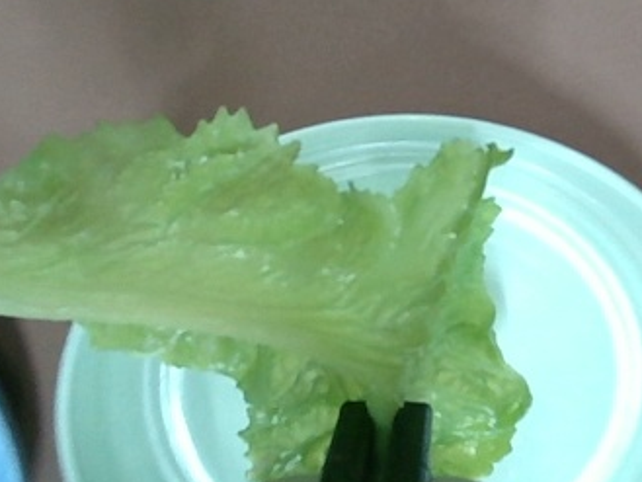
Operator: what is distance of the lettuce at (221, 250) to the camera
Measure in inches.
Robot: 5.8 in
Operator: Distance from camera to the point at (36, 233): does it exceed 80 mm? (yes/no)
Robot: yes
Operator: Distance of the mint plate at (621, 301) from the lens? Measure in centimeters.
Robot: 21.4 cm
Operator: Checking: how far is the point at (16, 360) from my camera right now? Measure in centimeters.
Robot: 24.6 cm
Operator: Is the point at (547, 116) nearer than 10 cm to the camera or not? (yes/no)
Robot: no
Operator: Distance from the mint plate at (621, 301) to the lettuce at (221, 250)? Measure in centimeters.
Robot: 12.7 cm
